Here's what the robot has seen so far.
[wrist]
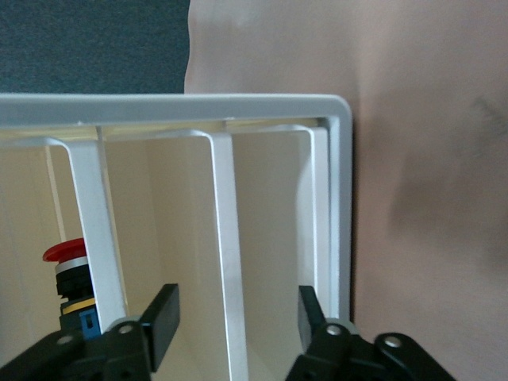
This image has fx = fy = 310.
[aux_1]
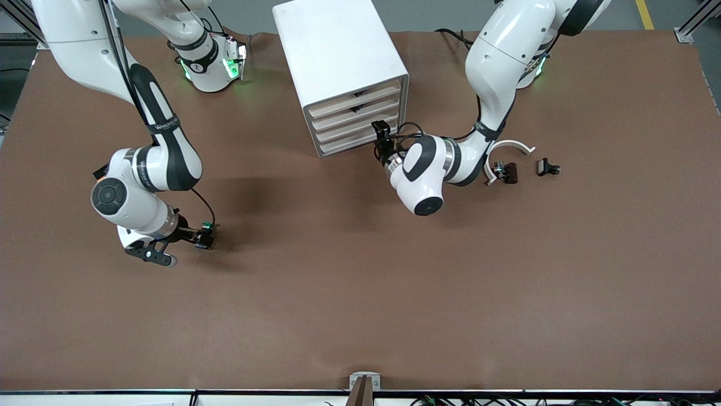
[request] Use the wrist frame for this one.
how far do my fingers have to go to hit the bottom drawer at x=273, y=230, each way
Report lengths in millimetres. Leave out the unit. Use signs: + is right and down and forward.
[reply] +23, -27, +79
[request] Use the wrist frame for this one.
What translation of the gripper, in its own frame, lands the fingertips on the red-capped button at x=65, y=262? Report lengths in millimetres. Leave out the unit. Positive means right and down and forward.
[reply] -106, -18, +24
